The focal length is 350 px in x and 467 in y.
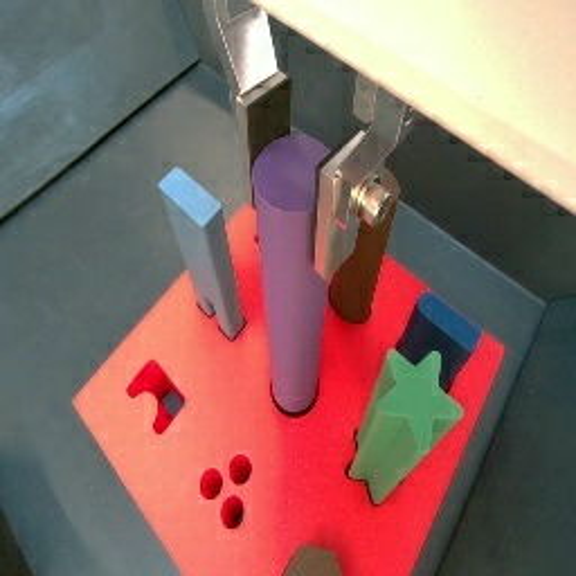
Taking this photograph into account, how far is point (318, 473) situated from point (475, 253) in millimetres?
242

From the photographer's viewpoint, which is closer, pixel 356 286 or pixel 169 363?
pixel 356 286

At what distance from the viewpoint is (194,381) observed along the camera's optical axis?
260mm

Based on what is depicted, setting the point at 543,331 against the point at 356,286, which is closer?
the point at 356,286

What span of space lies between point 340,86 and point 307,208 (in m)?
0.28

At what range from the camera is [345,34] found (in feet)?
0.22

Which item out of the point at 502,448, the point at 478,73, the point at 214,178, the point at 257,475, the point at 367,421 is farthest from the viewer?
the point at 214,178

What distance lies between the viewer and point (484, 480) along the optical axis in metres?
0.26

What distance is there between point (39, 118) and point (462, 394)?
1.633ft

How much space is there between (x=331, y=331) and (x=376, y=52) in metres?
0.21

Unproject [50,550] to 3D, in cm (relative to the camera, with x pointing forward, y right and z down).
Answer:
(26.3, -17.5, 14.9)

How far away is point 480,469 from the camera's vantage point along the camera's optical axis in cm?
27.2

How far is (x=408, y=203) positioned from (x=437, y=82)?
1.121 ft

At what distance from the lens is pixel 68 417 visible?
0.30m

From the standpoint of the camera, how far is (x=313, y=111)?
409 millimetres

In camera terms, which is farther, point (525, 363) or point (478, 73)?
point (525, 363)

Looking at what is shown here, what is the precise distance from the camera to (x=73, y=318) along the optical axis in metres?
0.35

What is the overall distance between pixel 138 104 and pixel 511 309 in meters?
0.48

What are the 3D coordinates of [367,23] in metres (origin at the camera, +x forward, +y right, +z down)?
(0.065, 0.016, -0.037)

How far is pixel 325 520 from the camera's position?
0.22 m

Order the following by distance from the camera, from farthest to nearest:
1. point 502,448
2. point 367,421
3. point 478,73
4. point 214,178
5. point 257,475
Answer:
point 214,178 → point 502,448 → point 257,475 → point 367,421 → point 478,73

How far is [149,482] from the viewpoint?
0.23 m

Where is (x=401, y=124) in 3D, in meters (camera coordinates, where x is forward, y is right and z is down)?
(0.095, 0.033, -0.033)
